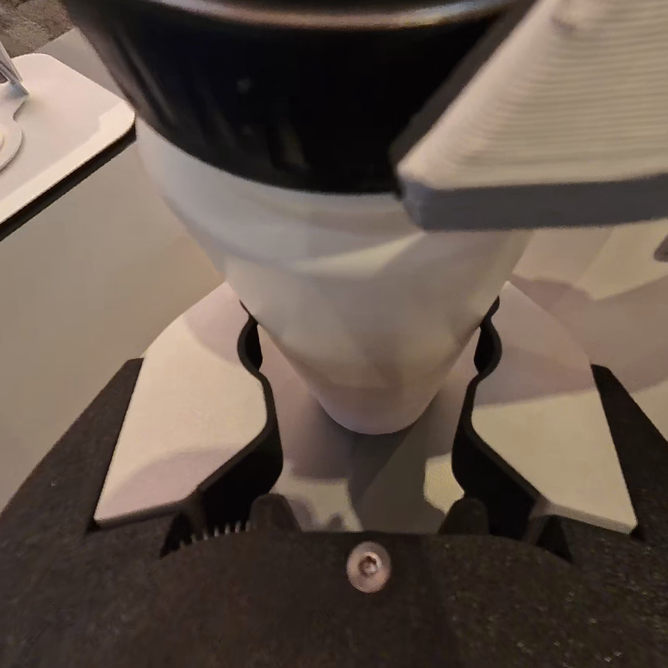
Query: Is the spot at (503, 440) at a shallower depth than the spot at (661, 632)? Write 1 for yes and 0 for no.
Result: 0
Query: Which is the far one, the spot at (303, 456) or the spot at (218, 254)?
Result: spot at (303, 456)
Query: Which has the larger distance to the camera, the spot at (624, 420) or the spot at (143, 215)?
Result: spot at (143, 215)
